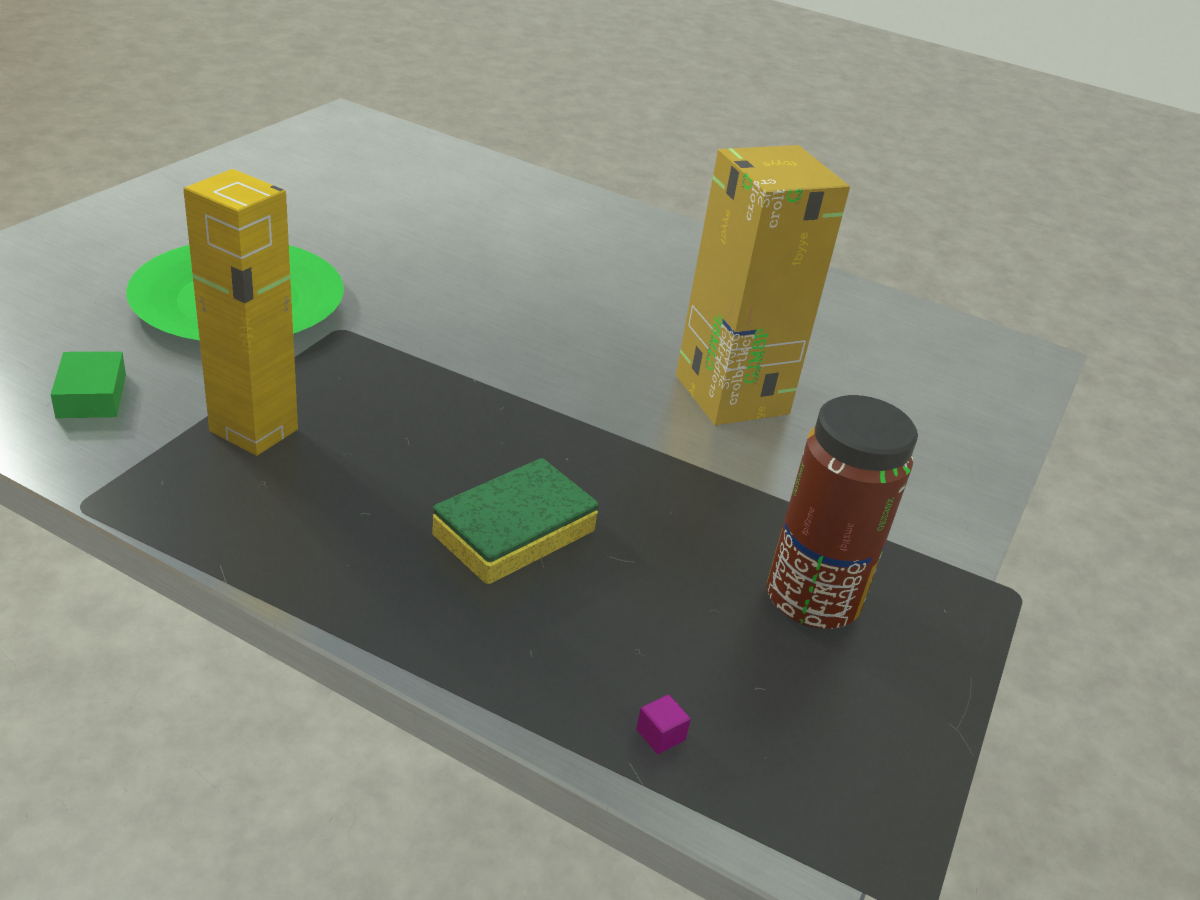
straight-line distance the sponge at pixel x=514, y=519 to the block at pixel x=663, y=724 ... 17.3 centimeters
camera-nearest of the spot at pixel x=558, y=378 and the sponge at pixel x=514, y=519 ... The sponge at pixel x=514, y=519
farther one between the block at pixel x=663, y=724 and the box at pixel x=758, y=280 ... The box
